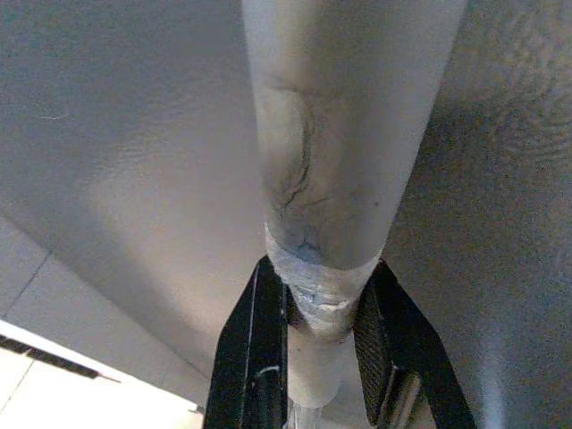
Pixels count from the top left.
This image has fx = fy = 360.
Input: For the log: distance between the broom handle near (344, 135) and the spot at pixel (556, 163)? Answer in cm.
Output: 5.7 cm
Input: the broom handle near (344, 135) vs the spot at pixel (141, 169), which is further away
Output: The spot at pixel (141, 169)
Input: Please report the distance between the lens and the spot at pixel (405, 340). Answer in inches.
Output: 2.7 in
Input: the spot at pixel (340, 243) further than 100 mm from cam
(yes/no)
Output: No
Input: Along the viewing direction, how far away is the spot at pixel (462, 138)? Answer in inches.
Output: 2.8 in
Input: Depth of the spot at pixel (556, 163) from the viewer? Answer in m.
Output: 0.079 m
